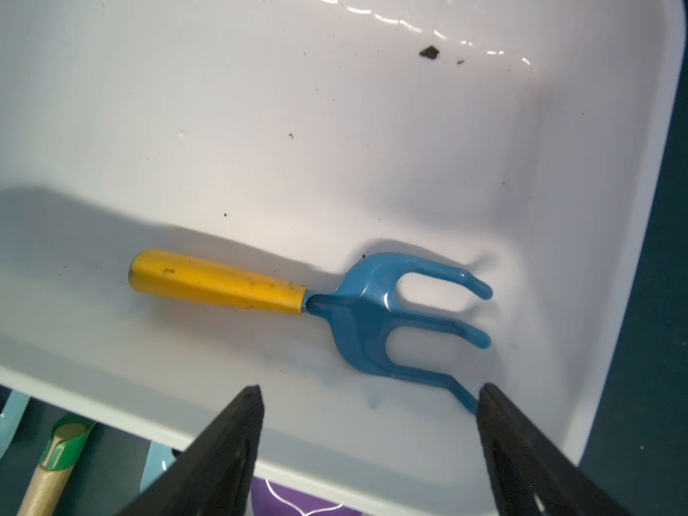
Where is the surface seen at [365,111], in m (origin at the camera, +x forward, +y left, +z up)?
(0.183, -0.014, 0.088)

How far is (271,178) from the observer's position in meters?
0.188

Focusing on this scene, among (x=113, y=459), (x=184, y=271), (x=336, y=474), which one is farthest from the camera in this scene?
(x=113, y=459)

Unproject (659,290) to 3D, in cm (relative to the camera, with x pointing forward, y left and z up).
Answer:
(17.4, -20.3, -2.0)

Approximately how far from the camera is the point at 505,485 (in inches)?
2.98

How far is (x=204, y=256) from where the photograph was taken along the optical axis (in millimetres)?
191

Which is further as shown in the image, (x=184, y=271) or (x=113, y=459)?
(x=113, y=459)

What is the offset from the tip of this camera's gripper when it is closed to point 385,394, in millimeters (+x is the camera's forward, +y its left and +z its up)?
(75, -19, -26)

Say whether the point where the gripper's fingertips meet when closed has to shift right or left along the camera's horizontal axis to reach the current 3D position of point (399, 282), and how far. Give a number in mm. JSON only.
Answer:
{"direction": "right", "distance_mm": 29}

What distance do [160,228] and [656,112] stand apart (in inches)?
10.26

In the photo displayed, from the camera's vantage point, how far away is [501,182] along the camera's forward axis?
0.175 metres

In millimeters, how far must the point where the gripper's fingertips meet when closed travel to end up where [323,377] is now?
82

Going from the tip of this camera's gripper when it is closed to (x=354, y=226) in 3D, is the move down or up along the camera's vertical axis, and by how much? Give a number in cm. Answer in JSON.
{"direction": "up", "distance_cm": 6.7}

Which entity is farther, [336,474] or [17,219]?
[17,219]

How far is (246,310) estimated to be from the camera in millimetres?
187

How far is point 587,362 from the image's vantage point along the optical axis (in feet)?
0.378

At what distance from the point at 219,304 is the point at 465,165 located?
0.169 m

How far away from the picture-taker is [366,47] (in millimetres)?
181

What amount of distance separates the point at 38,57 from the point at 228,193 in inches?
5.15

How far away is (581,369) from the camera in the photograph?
4.60 inches

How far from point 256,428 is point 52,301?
16.4cm

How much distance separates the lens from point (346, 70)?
18.3 centimetres

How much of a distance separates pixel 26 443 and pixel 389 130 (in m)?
0.303

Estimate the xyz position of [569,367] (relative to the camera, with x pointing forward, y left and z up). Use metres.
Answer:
(0.122, -0.099, -0.045)

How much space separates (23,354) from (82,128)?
130 mm

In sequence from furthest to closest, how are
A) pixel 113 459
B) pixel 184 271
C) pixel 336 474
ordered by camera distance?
pixel 113 459, pixel 184 271, pixel 336 474

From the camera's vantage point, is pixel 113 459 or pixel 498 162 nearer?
pixel 498 162
